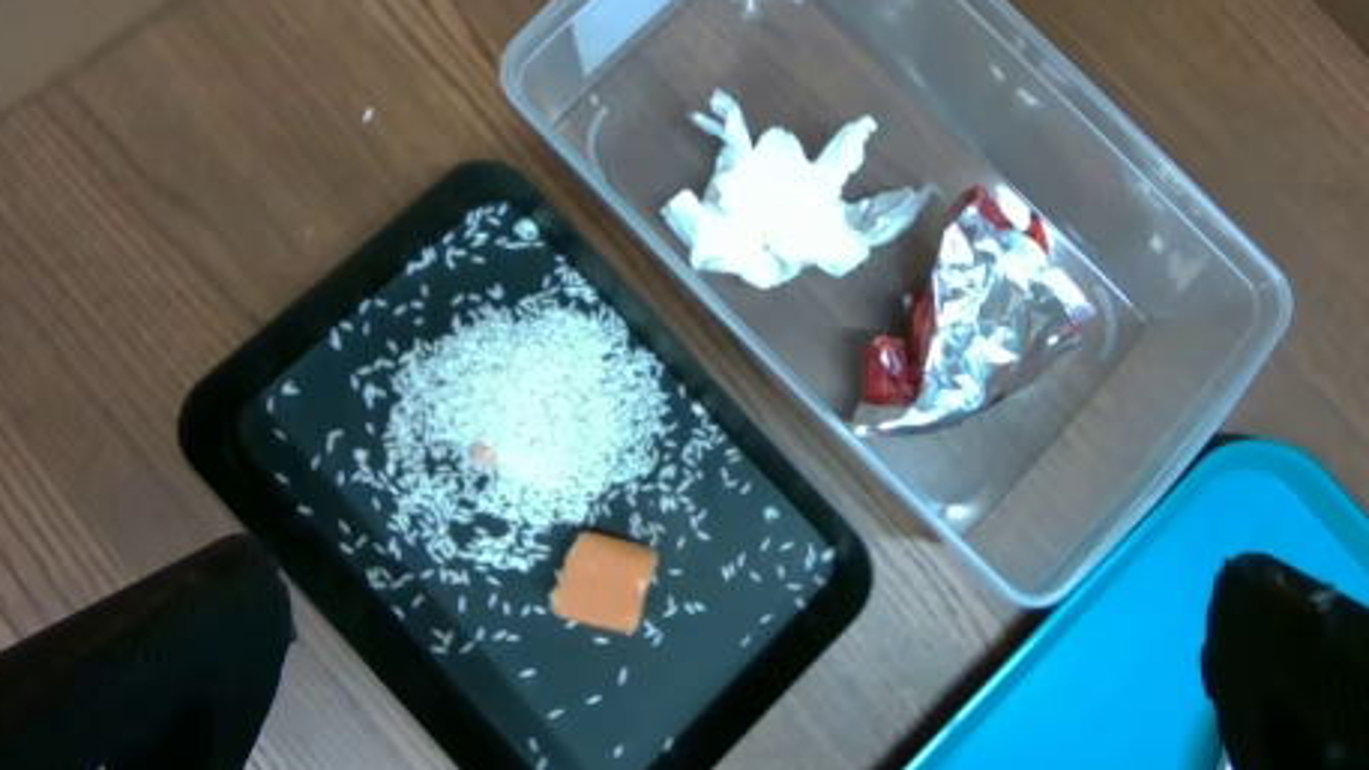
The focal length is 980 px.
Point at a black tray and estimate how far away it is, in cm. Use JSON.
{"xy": [663, 696], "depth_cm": 44.6}
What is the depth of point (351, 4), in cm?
49.6
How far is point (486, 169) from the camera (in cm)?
48.1
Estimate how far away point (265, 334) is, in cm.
44.5
